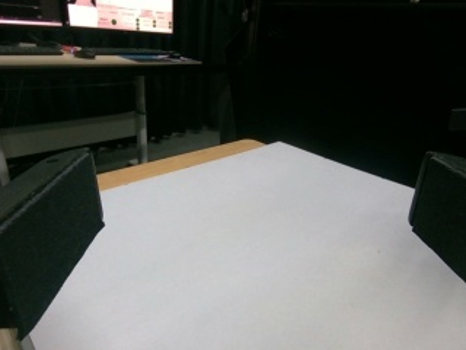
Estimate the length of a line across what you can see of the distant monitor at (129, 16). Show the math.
Actual size ≈ 54.2 cm
Edge pixels: (69, 16), (172, 16)
Size in pixels = 172 − 69 = 103 px
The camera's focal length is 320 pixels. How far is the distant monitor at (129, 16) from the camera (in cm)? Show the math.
Depth = focal length × actual size / size in pixels = 320 × 54.2 / 103 = 168.4 cm
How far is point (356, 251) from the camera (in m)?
0.397
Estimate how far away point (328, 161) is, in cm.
68.5
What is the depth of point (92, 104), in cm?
215.8
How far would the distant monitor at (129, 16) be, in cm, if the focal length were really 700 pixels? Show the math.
Depth = focal length × actual size / size in pixels = 700 × 54.2 / 103 = 368.3 cm
